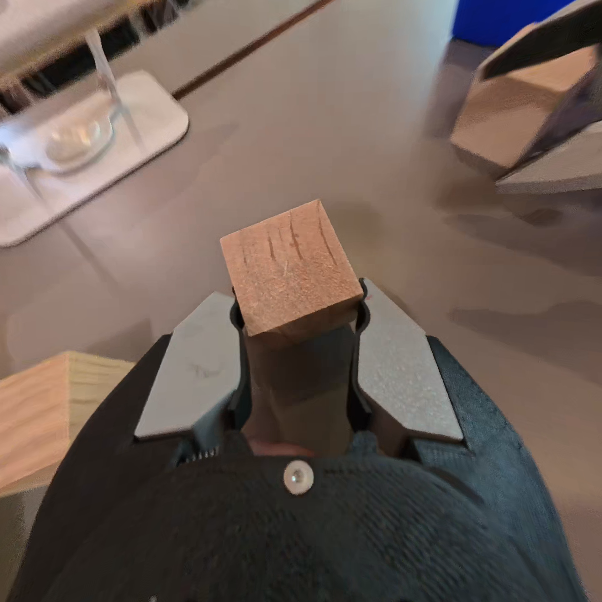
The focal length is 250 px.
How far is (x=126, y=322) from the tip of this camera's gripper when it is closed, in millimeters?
140

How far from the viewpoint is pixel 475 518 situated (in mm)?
45

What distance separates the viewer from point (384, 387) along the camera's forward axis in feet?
0.237

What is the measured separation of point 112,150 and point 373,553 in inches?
14.56

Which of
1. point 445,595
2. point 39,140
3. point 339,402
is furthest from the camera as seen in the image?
point 39,140

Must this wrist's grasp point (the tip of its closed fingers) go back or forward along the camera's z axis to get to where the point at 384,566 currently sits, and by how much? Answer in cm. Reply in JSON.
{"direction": "back", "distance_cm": 11.3}

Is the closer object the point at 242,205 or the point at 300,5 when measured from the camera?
the point at 242,205

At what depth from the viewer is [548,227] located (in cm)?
16.4

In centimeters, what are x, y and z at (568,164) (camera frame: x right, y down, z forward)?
(9.2, -4.7, 8.6)

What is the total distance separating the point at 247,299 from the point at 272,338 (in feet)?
0.070

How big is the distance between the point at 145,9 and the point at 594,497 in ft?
8.837

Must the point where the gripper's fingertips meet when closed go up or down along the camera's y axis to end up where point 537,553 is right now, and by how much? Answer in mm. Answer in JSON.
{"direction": "down", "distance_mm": 58}

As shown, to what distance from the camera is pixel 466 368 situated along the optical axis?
0.142m

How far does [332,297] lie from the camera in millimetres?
103

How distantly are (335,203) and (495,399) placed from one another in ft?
0.538

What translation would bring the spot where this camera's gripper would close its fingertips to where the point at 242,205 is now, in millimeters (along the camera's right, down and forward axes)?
(-50, -67, 63)

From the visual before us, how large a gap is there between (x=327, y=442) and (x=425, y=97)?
0.961 ft

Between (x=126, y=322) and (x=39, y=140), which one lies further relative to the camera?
(x=39, y=140)

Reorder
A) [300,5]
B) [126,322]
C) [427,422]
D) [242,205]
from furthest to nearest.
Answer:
[300,5], [242,205], [126,322], [427,422]

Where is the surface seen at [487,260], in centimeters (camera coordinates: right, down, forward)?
(12.0, -2.6, 16.3)

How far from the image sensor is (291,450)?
5.52 inches

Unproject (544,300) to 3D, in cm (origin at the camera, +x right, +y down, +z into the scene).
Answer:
(14.3, 0.0, 14.8)

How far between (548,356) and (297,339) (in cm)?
13.7

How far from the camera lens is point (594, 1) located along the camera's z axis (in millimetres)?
94

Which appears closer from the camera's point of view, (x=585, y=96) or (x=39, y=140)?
(x=585, y=96)

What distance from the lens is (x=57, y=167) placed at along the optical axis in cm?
26.3

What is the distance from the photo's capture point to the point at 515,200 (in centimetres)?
17.6
